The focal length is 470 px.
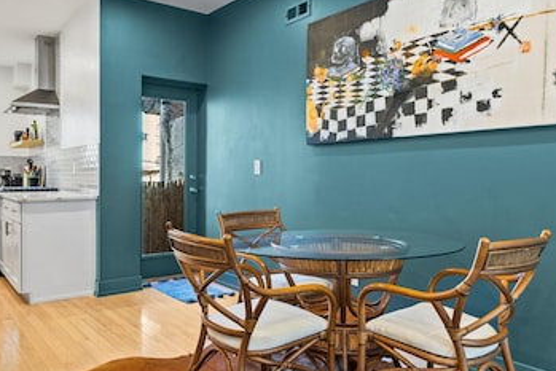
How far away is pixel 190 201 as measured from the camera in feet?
16.7

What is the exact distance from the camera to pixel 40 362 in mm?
2732

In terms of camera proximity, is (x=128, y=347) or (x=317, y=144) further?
(x=317, y=144)

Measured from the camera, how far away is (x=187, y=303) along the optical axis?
13.1 ft

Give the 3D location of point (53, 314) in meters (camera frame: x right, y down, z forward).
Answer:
(-1.78, 1.02, 3.63)

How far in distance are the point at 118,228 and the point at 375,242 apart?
2.80 metres

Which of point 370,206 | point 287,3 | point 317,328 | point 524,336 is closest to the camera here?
point 317,328

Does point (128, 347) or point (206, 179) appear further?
point (206, 179)

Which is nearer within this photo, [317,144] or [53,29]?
[317,144]

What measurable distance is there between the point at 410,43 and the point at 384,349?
185 cm

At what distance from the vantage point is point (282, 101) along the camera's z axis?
4.00 metres

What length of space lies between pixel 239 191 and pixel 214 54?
1500mm

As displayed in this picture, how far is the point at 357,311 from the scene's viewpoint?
2125 mm

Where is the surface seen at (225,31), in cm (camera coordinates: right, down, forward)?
(-54, -158, 467)

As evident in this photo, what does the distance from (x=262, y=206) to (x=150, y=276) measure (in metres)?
1.51

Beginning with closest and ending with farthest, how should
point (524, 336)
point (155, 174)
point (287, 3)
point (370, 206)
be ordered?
point (524, 336) → point (370, 206) → point (287, 3) → point (155, 174)

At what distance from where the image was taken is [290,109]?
3.92m

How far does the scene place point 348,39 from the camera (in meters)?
3.35

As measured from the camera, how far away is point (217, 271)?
1883mm

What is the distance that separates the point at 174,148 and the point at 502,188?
3.41 metres

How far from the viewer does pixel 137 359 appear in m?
2.81

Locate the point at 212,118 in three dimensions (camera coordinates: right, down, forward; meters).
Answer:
(-0.70, -0.72, 4.89)

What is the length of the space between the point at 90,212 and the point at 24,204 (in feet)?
1.87
